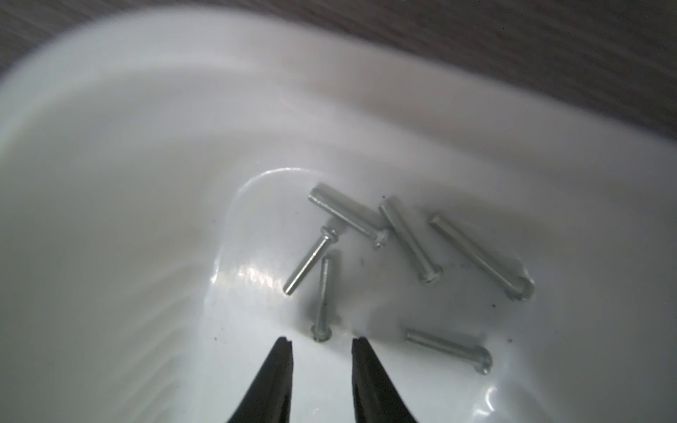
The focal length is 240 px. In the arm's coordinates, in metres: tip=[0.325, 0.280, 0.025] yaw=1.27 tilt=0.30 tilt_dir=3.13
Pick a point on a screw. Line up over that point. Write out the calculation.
Screw: at (330, 237)
Where the gripper would land: (330, 337)
Error right in the picture ≈ 0.000 m
Error up in the picture ≈ 0.042 m
Picture right, in the arm's axes = (cos(yaw), sin(yaw)) = (cos(1.27), sin(1.27)) = (0.296, 0.955)
Picture up, in the arm's axes = (-sin(yaw), cos(yaw)) = (-0.955, 0.296)
Move = error right * picture right + error up * picture up = 0.000 * (0.296, 0.955) + 0.042 * (-0.955, 0.296) = (-0.040, 0.012) m
New position = tip + move = (0.325, 0.280) + (-0.040, 0.012) = (0.285, 0.292) m
Distance to move = sqrt((-0.040)^2 + 0.012^2) = 0.042 m
Lined up already (within 0.02 m)? 0.042 >= 0.02, so no
